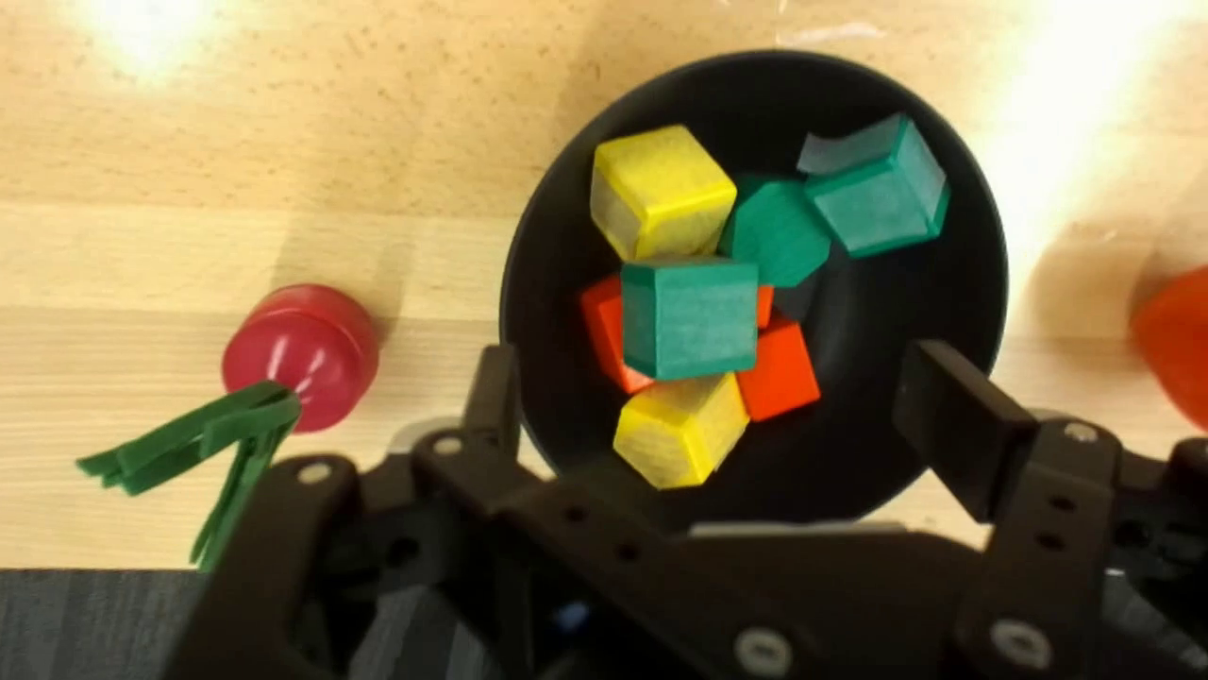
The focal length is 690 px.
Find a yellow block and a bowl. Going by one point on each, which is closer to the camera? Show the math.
Yellow block: at (664, 192), depth ~ 23.1 cm
Bowl: at (819, 464), depth ~ 27.8 cm
Compare the depths: 23.1 < 27.8
Closer to the camera: yellow block
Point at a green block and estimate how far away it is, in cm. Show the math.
Position in the image: (690, 296)
Edges: (623, 321), (755, 315)
Span in the image = sqrt((755 - 623)**2 + (321 - 315)**2) = 132 px
Physical span ~ 4.5 cm
Distance from the camera = focal length * physical span / span in the image = 690 * 4.5 / 132 = 23.5 cm
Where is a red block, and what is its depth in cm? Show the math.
Position in the image: (778, 385)
Edges: (737, 378), (808, 355)
Span in the image = sqrt((808 - 737)**2 + (378 - 355)**2) = 75 px
Physical span ~ 2.9 cm
Distance from the camera = focal length * physical span / span in the image = 690 * 2.9 / 75 = 26.7 cm
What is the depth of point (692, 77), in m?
0.210
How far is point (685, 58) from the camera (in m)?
0.266
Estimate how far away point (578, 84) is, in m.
0.268
